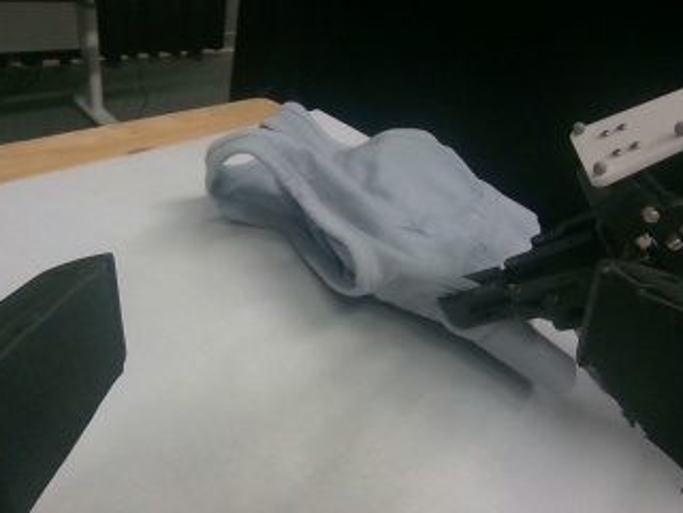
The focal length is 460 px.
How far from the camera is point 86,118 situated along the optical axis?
1670mm

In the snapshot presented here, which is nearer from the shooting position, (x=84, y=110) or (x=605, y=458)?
(x=605, y=458)

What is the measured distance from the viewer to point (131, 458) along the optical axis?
0.222 metres

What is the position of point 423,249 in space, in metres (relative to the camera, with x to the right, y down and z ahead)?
(0.059, -0.005, 0.345)

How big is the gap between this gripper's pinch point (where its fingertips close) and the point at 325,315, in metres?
0.224

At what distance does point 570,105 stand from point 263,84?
101.0cm

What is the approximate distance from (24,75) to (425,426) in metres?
2.200

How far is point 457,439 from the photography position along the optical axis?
0.285 meters

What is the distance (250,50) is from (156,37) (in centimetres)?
106.3

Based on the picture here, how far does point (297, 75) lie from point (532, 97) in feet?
2.678

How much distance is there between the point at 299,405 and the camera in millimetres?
272

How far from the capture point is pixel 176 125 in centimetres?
54.1

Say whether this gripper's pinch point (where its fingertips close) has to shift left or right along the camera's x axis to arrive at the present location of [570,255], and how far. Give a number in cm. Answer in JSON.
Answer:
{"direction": "right", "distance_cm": 12.9}

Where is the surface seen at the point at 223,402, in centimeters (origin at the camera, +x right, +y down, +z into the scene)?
(-6.8, 8.3, 25.9)

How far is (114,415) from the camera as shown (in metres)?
0.236

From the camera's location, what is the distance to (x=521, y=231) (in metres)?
0.414

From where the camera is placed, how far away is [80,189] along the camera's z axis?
0.373m

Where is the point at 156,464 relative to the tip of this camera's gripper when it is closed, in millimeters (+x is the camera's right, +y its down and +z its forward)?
(-93, 96, 109)

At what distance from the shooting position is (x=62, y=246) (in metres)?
0.317

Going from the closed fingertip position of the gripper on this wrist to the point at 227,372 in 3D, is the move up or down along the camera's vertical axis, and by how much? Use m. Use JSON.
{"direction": "down", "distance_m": 0.062}

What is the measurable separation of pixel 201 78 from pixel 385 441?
2314 millimetres

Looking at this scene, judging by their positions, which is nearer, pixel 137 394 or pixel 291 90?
pixel 137 394

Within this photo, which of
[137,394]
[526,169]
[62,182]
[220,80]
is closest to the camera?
[137,394]

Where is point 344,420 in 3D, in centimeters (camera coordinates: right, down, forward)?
(0.1, 9.6, 27.3)

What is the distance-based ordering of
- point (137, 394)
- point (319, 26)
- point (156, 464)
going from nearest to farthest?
1. point (156, 464)
2. point (137, 394)
3. point (319, 26)

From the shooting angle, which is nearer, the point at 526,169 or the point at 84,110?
the point at 526,169

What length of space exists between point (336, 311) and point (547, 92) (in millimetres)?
664
